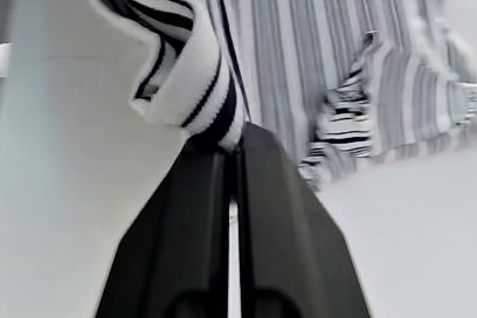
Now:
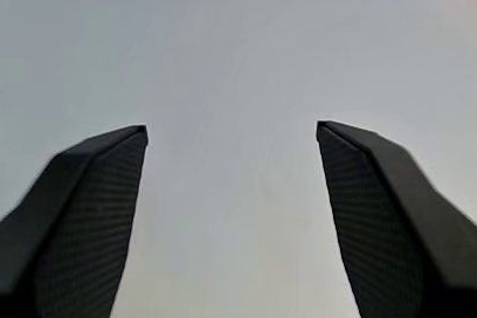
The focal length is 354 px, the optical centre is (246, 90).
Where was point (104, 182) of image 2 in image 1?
on the gripper
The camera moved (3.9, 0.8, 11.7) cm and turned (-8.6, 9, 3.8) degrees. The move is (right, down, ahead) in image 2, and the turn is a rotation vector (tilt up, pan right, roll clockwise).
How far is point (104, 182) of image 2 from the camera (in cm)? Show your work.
Match in image 1: it moves with the camera, so can't triangulate
Depth: about 7.6 cm
